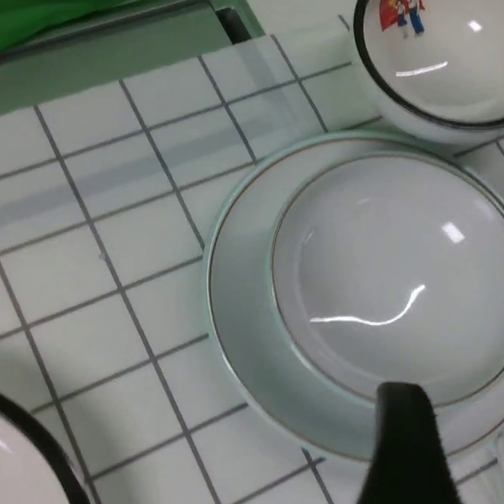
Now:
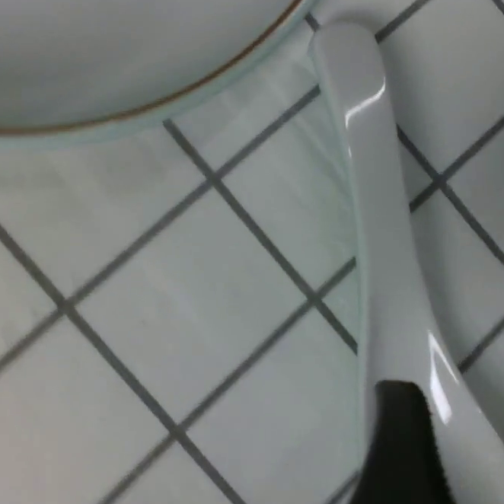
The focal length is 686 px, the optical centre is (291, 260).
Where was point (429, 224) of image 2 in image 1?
out of view
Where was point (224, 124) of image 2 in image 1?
hidden
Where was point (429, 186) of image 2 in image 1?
out of view
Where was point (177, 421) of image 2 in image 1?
out of view
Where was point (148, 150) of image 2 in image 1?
hidden
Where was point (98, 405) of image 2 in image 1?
out of view
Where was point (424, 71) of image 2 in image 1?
out of view
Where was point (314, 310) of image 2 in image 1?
out of view
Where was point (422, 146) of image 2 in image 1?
out of view
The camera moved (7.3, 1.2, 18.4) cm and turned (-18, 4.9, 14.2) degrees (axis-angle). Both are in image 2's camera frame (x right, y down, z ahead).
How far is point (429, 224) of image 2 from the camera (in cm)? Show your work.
In image 1: out of view, so can't triangulate
Estimated depth ≈ 19.1 cm
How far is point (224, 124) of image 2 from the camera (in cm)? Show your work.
In image 1: hidden, so can't triangulate
Estimated depth ≈ 17.9 cm
